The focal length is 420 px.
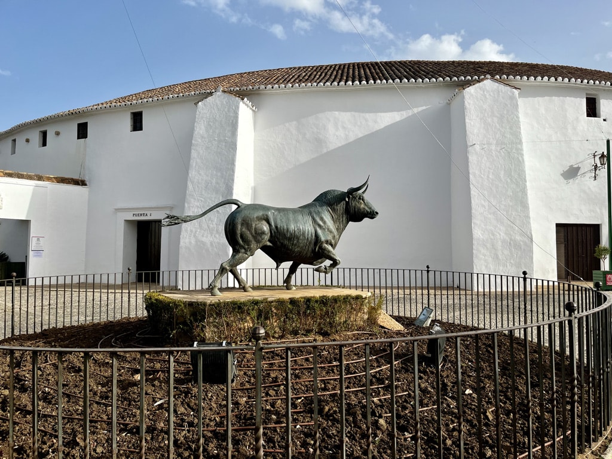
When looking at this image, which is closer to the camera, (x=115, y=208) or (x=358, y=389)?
(x=358, y=389)

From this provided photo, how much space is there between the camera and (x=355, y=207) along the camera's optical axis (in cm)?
550

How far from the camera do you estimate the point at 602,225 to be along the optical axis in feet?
44.3

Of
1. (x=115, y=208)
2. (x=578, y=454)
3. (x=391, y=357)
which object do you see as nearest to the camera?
(x=391, y=357)

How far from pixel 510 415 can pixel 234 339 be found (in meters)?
2.77

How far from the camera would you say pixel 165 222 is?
17.0 ft

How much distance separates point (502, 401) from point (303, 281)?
9.62m

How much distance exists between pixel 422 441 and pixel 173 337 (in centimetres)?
295

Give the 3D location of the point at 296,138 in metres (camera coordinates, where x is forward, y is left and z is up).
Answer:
(13.86, 0.33, 3.02)

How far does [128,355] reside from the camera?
446cm

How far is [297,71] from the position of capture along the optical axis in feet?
55.4

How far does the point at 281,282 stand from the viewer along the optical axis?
45.0 ft

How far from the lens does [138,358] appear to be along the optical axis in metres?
4.42

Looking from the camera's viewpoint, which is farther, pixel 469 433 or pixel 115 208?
pixel 115 208

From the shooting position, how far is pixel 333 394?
11.7 feet

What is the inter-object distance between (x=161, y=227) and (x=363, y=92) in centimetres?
838

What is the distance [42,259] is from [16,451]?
1314 cm

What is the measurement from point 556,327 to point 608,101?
1007 centimetres

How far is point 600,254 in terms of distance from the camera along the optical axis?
12.9m

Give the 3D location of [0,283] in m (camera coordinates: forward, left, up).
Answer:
(13.91, 10.22, -1.81)

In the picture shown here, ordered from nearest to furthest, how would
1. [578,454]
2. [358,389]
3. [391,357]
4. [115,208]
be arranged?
[391,357]
[578,454]
[358,389]
[115,208]

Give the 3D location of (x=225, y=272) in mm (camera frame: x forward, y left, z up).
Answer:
(5074, 989, -522)

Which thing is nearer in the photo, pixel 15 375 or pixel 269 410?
pixel 269 410
